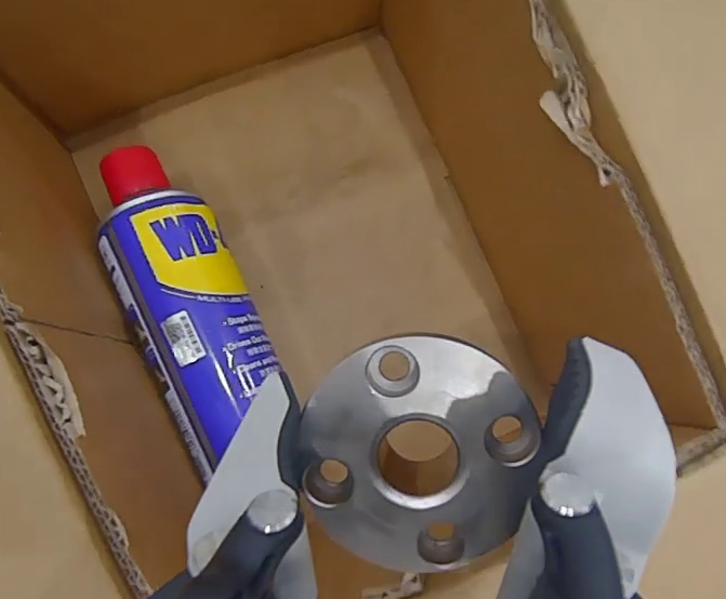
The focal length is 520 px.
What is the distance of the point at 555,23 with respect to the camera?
0.215 m

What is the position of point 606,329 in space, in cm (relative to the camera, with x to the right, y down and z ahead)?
(12.2, 1.5, 25.0)

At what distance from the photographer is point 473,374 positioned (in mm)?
108

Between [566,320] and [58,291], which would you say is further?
[566,320]

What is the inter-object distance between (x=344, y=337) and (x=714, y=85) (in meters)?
0.234

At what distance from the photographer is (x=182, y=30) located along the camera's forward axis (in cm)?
31.1

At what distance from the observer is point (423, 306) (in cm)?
34.9

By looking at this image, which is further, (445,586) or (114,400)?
(114,400)

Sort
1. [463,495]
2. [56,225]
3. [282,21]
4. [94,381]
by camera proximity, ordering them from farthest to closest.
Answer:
[282,21] → [56,225] → [94,381] → [463,495]

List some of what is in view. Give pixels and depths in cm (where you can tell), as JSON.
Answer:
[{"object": "spray can", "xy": [190, 304], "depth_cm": 27.4}, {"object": "round metal flange", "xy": [420, 448]}]

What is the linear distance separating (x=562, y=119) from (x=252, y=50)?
8.51 inches

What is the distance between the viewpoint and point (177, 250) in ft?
0.918

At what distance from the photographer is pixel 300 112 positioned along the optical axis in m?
0.363

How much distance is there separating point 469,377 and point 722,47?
194 millimetres

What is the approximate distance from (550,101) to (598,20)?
3.4 centimetres

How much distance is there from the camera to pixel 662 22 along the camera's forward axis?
0.676 ft

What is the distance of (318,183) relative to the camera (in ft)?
1.170

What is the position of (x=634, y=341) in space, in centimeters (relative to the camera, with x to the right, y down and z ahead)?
(12.7, 1.9, 23.1)
